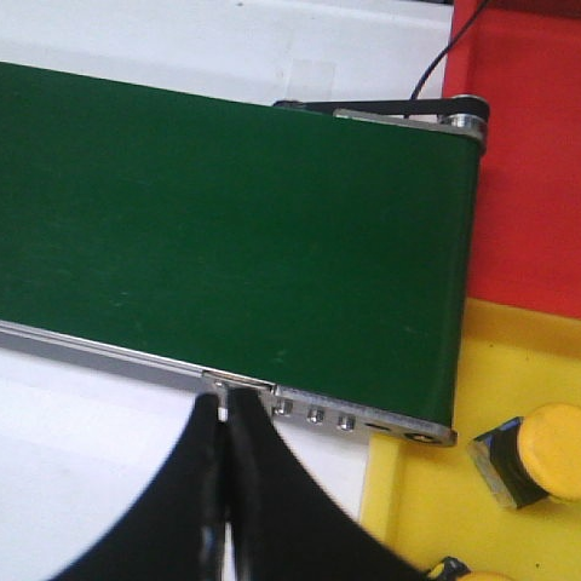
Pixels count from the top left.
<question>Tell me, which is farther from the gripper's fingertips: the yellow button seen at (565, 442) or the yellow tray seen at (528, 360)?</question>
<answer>yellow tray</answer>
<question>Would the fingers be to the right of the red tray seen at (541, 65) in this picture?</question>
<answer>no</answer>
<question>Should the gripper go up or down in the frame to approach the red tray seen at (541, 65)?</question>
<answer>up</answer>
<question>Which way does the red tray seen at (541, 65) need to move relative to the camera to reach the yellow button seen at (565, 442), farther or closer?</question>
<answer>closer</answer>
